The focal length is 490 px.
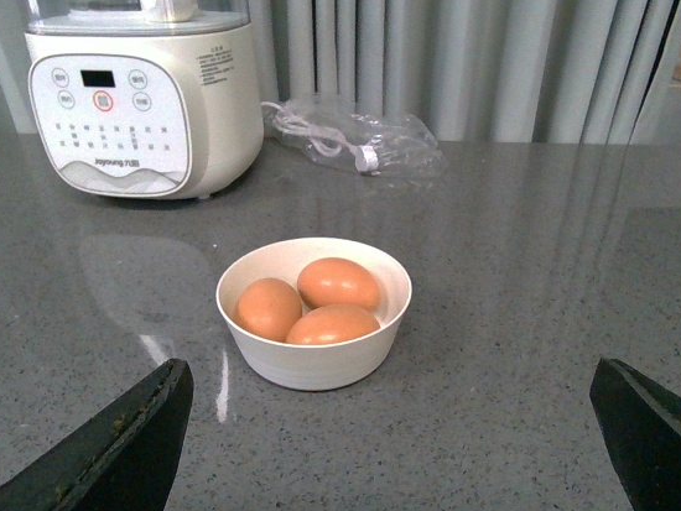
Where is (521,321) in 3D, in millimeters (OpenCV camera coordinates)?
(129, 47, 349)

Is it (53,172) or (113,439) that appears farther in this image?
(53,172)

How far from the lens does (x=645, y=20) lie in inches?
24.56

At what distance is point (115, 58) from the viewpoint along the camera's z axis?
0.425 metres

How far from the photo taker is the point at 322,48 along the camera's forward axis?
66.4 centimetres

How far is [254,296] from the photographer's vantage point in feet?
0.994

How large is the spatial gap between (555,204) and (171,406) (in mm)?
518

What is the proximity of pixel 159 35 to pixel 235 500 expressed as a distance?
378 millimetres

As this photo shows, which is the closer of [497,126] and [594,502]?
[594,502]

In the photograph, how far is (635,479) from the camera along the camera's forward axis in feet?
0.282

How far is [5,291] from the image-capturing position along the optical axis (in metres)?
0.379

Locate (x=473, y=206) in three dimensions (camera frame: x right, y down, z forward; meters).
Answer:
(0.142, -0.053, 0.525)

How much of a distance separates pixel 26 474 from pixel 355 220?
16.98 inches

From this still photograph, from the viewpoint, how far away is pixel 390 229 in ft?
1.554

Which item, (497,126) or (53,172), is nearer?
(53,172)

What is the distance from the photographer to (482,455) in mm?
250

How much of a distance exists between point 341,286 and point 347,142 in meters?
0.354
